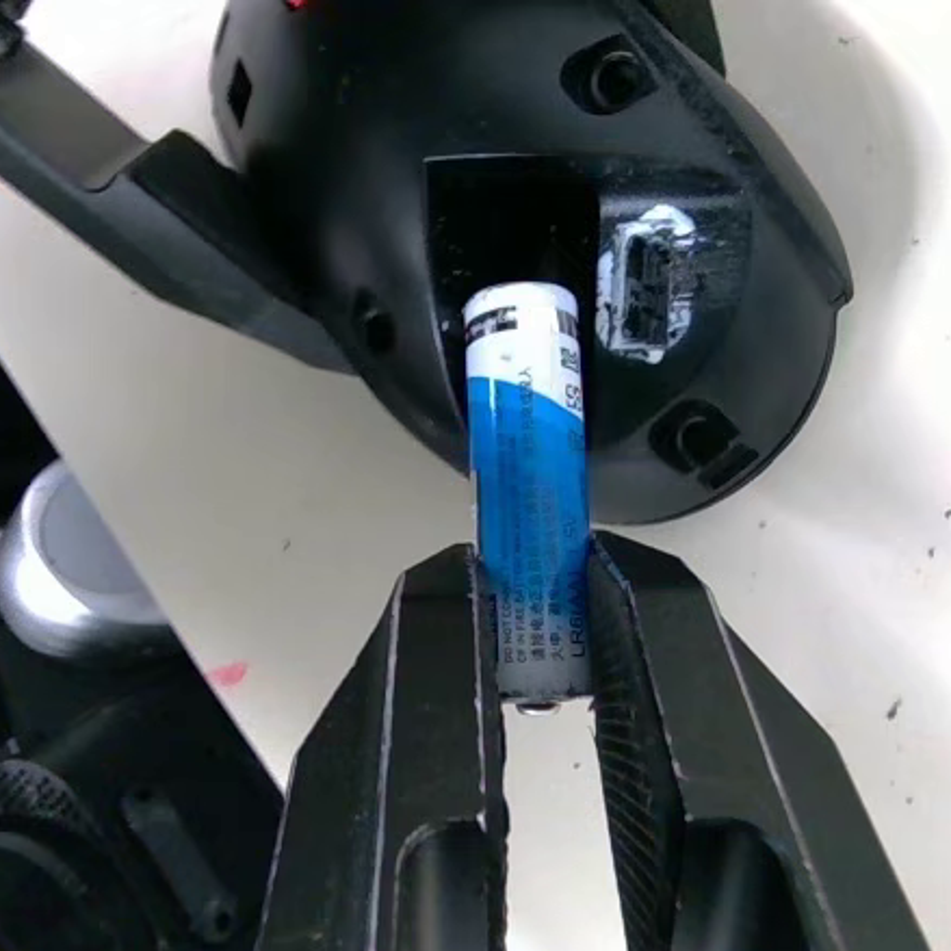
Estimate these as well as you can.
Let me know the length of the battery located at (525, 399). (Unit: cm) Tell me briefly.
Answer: From one end to the other, the battery located at (525, 399) is roughly 4.7 centimeters.
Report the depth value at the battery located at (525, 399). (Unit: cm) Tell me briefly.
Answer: The range from the camera to the battery located at (525, 399) is 9.6 centimeters.
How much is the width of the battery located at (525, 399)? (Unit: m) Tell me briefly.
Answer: The breadth of the battery located at (525, 399) is about 0.012 meters.
